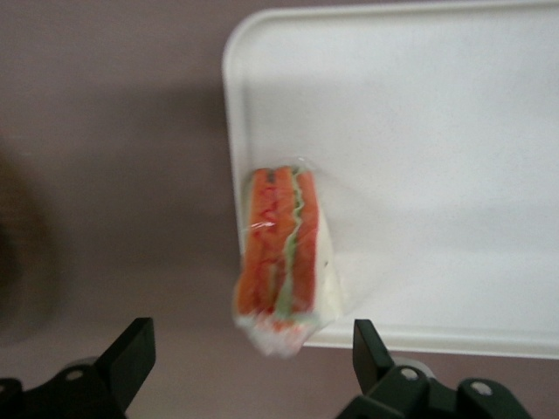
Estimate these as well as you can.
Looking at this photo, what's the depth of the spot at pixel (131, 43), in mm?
226
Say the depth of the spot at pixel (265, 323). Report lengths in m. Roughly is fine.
0.18
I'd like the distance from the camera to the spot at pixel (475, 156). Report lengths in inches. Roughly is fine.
9
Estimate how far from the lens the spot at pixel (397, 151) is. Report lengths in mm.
238
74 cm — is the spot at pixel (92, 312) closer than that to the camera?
yes
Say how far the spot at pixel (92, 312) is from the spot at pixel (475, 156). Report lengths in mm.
370
